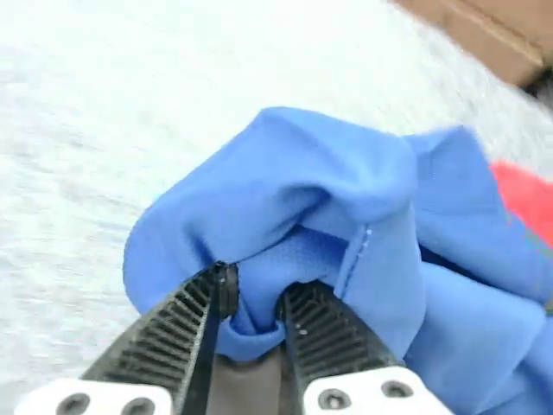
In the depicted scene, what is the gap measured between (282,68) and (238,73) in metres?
0.039

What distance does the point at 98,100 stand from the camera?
1.033 feet

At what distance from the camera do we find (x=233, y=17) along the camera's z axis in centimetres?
34.7

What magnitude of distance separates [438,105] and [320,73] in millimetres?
105

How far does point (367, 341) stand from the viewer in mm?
90

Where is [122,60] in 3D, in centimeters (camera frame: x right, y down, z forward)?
(-12.0, -12.0, 32.7)

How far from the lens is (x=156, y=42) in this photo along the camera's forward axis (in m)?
0.334

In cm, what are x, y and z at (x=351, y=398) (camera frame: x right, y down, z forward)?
(1.5, 3.5, 7.2)

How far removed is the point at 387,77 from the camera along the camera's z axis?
34.3 cm

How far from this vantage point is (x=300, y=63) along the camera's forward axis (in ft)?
1.117

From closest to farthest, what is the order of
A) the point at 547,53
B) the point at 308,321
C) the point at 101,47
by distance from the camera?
the point at 308,321 < the point at 101,47 < the point at 547,53

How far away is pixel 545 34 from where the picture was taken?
1.000 m

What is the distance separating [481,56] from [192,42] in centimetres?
109.8

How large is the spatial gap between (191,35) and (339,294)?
0.982ft

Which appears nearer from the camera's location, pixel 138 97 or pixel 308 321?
pixel 308 321

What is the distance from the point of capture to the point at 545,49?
102.3 centimetres

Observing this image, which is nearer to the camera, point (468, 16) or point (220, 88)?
point (220, 88)

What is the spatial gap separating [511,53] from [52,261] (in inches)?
48.63

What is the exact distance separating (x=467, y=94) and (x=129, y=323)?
333mm

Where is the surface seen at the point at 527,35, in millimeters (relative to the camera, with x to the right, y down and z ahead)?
(690, -447, 1032)

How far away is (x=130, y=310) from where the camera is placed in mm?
274

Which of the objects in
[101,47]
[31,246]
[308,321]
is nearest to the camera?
[308,321]
